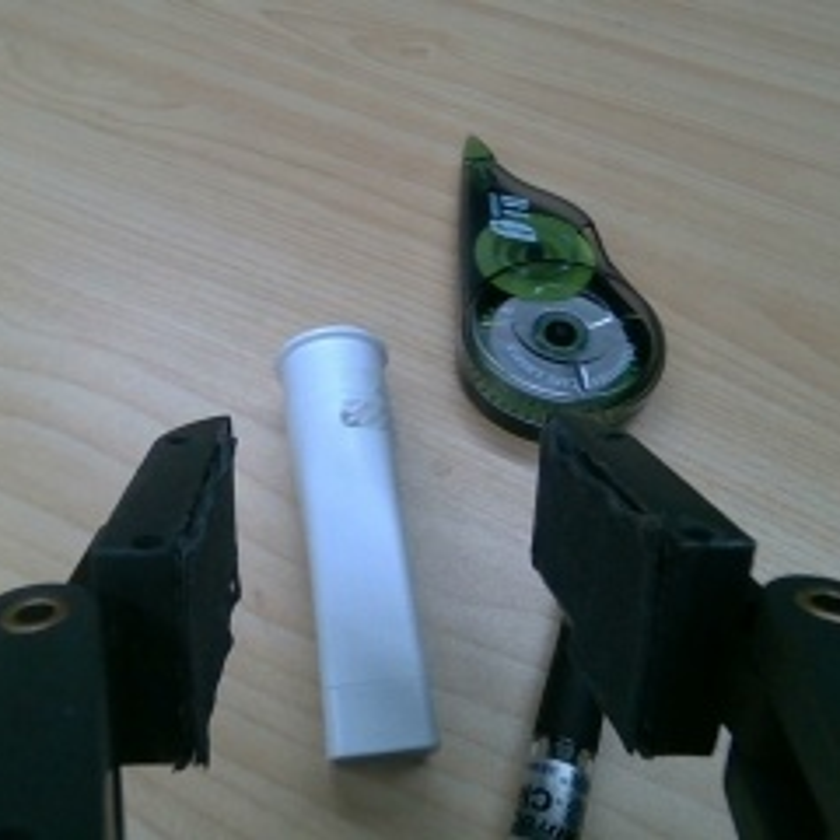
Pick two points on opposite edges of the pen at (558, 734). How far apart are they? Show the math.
Actual size ≈ 1.0 cm
Endpoints: (537, 730), (595, 743)
Apparent size = √((595 − 537)² + (743 − 730)²) = 59 px
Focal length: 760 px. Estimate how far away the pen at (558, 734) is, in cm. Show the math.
Distance from the camera = focal length × actual size ÷ apparent size = 760 × 1.0 ÷ 59 = 12.9 cm
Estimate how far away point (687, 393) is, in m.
0.190
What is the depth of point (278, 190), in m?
0.231
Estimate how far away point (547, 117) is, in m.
0.248
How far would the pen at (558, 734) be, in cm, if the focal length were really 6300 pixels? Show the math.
Distance from the camera = focal length × actual size ÷ apparent size = 6300 × 1.0 ÷ 59 = 106.8 cm
